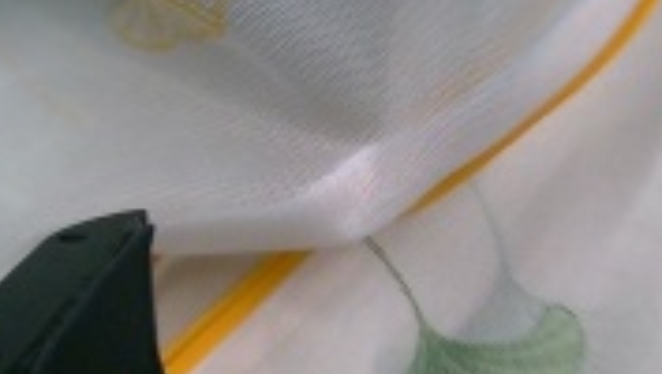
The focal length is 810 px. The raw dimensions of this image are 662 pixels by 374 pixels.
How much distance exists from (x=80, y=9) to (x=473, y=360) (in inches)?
4.41

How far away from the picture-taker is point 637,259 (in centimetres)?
16.3

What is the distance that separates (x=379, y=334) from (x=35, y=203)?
0.246 ft

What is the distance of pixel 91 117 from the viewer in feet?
0.575

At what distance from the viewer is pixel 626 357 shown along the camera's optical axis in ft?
0.512

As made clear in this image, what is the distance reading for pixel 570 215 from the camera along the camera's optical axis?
0.550 ft

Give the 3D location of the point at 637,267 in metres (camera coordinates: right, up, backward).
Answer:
(0.063, -0.017, -0.162)

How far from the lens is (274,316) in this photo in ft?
0.525

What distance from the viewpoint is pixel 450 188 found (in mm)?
171

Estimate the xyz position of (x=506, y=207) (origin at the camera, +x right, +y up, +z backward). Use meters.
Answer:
(0.037, -0.005, -0.169)

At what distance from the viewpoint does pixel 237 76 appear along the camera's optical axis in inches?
6.49

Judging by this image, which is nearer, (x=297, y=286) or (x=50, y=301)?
(x=50, y=301)

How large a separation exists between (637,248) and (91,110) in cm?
11.8

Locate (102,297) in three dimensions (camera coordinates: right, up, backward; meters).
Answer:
(-0.024, -0.012, -0.086)

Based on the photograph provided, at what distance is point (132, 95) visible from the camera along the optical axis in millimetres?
175

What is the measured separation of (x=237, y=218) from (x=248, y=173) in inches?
0.44

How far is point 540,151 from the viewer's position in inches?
6.84
